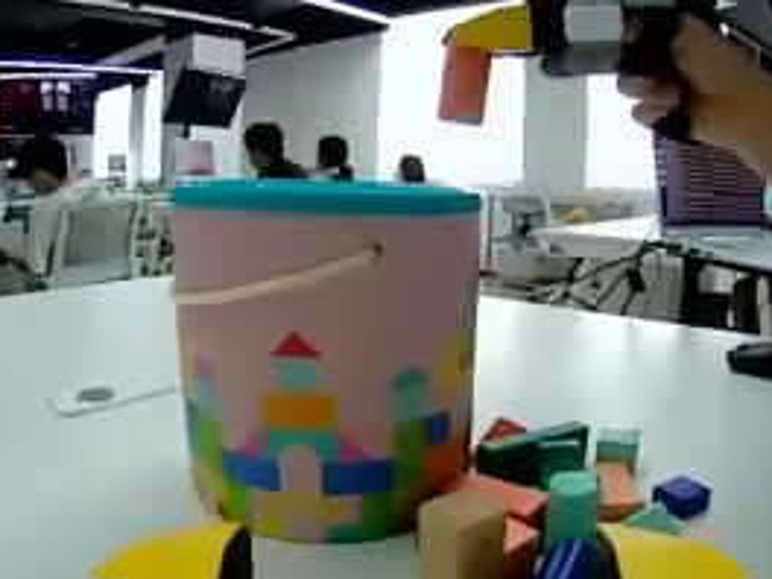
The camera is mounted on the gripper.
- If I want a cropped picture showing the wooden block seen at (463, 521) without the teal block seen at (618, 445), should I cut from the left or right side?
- right
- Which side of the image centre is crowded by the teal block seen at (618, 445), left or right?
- right
